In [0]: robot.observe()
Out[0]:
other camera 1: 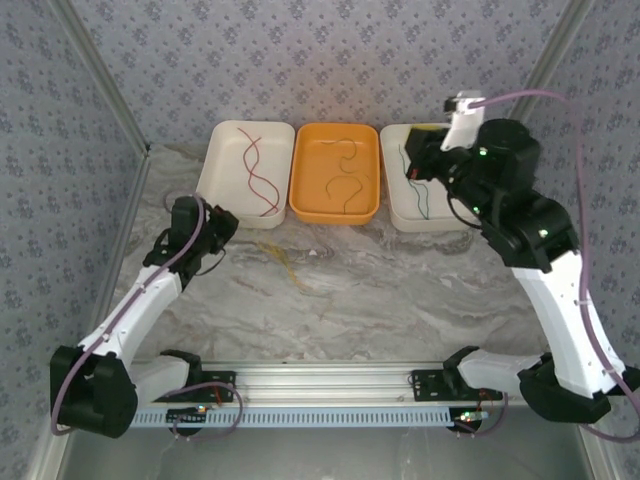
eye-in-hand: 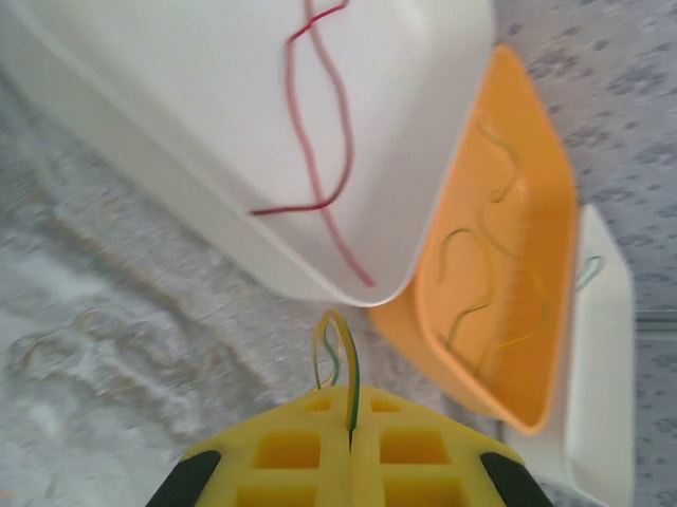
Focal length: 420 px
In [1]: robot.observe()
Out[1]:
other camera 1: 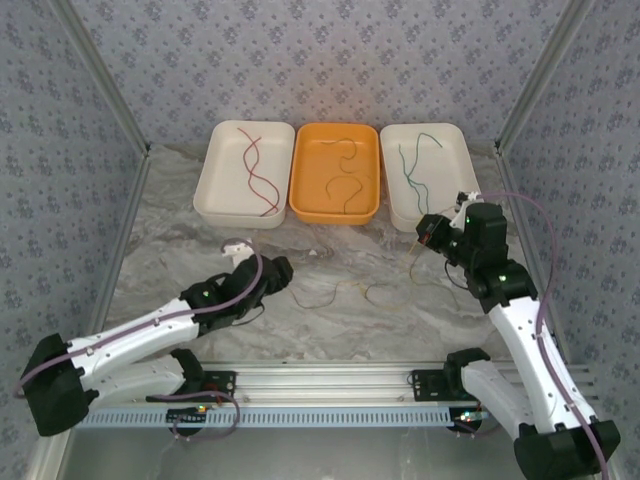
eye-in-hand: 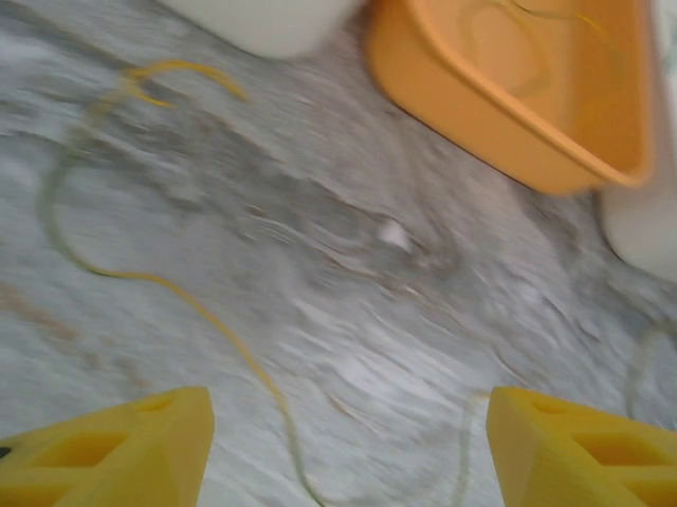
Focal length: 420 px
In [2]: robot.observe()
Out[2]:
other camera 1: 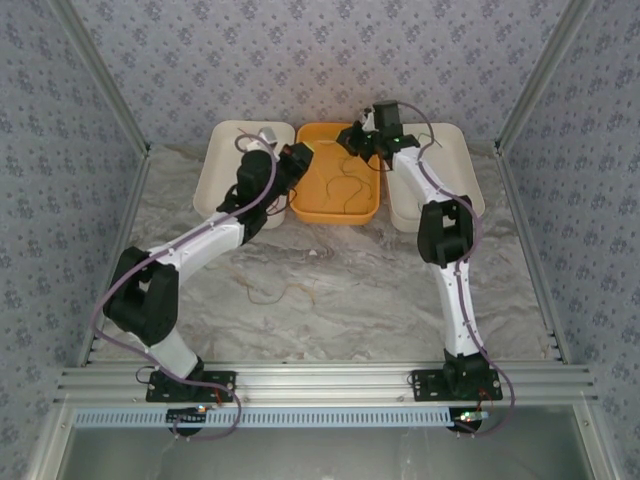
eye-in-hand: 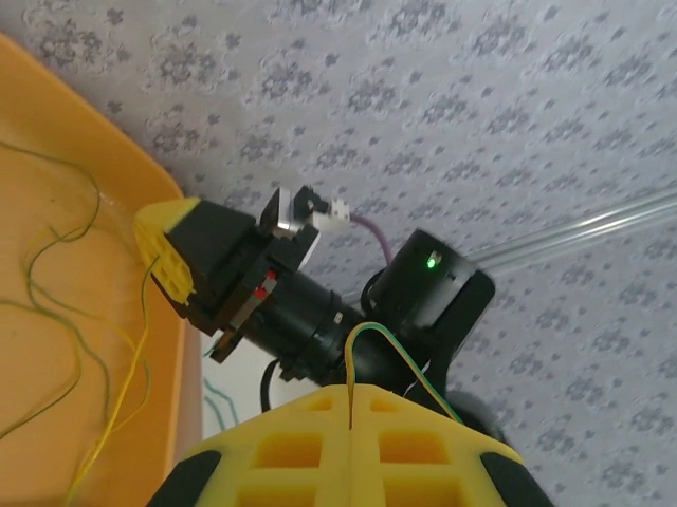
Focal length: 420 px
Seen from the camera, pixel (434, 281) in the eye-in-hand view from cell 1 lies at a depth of 28 cm.
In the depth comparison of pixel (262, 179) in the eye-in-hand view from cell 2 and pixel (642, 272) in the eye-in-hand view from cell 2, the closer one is pixel (262, 179) in the eye-in-hand view from cell 2.
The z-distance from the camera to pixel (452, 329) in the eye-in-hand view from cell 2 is 25 cm.
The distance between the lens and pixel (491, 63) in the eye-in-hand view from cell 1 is 36 cm.
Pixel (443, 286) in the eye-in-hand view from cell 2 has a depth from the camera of 25 cm.
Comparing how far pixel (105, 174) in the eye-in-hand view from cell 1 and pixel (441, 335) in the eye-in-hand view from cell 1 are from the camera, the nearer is pixel (105, 174) in the eye-in-hand view from cell 1.
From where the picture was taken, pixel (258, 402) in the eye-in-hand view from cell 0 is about 27 cm away.
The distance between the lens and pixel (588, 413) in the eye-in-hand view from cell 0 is 62 cm.
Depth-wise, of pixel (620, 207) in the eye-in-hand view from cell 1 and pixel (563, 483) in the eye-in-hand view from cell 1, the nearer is pixel (563, 483) in the eye-in-hand view from cell 1.
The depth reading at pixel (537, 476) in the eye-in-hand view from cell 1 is 7 cm.
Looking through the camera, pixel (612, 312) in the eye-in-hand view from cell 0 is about 68 cm away.
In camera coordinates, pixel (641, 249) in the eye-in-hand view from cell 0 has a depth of 65 cm.
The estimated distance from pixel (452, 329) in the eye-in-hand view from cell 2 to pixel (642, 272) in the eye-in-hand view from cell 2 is 57 cm.
